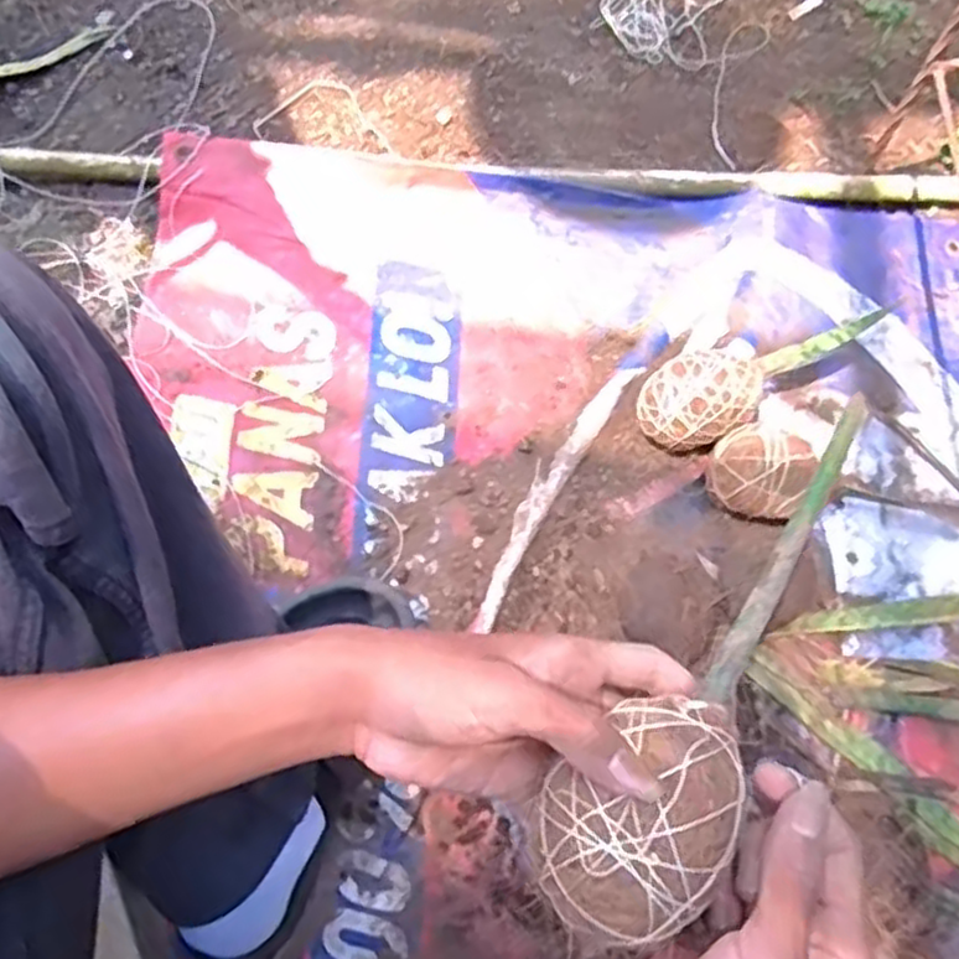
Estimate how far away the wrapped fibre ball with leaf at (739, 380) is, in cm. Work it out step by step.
Edges: (665, 450), (887, 309)
Actual size ~ 21.1 cm
Apparent size = sqrt((887 - 665)**2 + (450 - 309)**2) = 263 px
Focal length ~ 850 px
Distance from the camera = focal length * actual size / apparent size = 850 * 21.1 / 263 = 68.2 cm
